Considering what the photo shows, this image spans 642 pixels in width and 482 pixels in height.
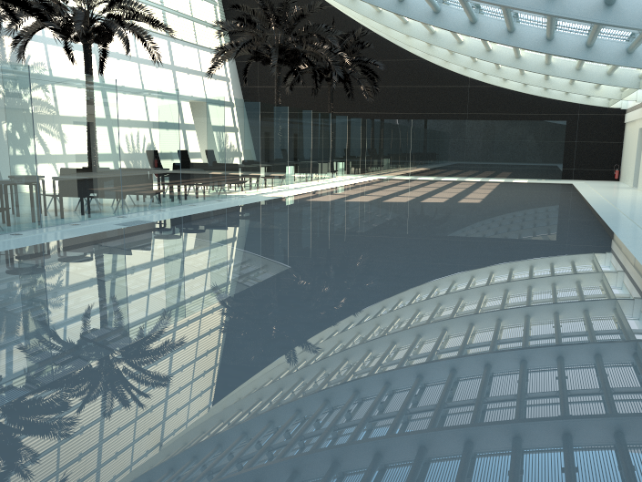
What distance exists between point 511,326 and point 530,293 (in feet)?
5.64

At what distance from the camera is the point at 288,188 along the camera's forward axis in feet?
90.1

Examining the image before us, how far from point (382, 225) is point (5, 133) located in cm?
691

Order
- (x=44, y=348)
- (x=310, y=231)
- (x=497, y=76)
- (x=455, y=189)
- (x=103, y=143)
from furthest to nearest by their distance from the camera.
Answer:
(x=497, y=76) → (x=455, y=189) → (x=103, y=143) → (x=310, y=231) → (x=44, y=348)

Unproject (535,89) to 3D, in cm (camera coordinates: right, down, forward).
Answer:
(988, -688, 3785)

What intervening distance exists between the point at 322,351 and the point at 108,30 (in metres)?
19.4

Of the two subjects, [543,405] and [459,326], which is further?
[459,326]

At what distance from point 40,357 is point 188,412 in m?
1.72

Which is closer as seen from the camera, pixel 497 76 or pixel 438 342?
pixel 438 342

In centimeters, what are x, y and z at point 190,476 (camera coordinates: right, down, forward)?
(-62, 111, 363)

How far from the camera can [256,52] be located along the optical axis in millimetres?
29451

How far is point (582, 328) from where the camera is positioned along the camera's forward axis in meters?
6.89

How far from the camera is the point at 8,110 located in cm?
1306

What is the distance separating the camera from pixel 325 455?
3.92 meters

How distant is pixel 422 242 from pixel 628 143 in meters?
25.7

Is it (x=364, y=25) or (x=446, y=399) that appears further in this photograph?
(x=364, y=25)

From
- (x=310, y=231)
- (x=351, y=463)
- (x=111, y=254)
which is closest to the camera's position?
(x=351, y=463)

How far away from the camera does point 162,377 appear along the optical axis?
5.25 m

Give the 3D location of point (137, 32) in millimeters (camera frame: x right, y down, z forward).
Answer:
(-5492, -6145, 24972)

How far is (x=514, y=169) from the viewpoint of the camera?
37.7 metres

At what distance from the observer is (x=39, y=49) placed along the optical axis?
25.5 metres

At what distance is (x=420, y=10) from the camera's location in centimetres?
2098

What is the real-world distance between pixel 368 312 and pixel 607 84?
68.3 ft
